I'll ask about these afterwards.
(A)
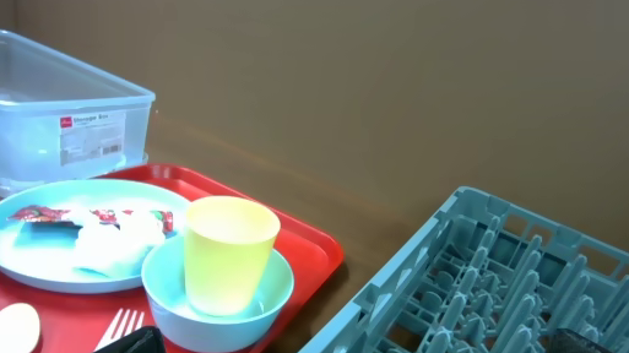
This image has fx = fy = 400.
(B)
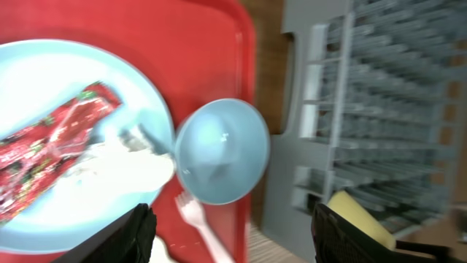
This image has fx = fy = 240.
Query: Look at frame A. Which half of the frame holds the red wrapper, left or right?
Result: Left.
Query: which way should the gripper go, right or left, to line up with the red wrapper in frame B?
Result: Left.
